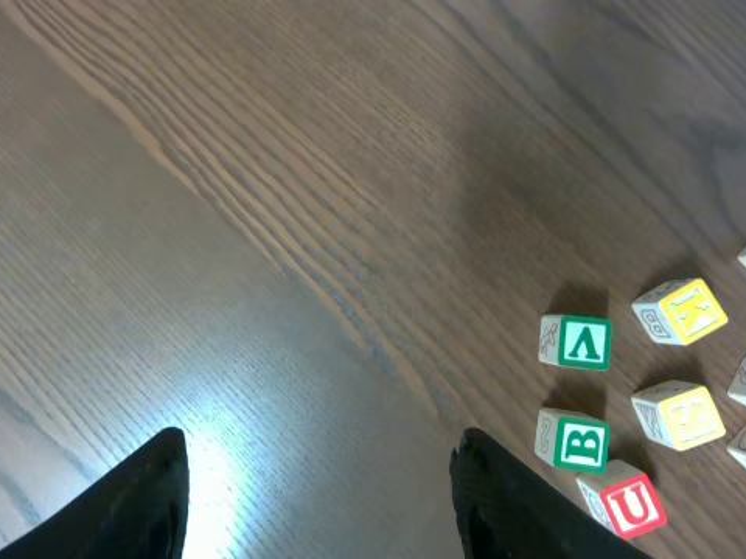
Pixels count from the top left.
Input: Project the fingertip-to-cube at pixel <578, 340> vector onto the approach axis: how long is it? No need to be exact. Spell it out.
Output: one hundred eighty millimetres
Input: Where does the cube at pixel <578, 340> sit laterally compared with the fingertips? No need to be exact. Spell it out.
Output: right: one hundred fifty-five millimetres
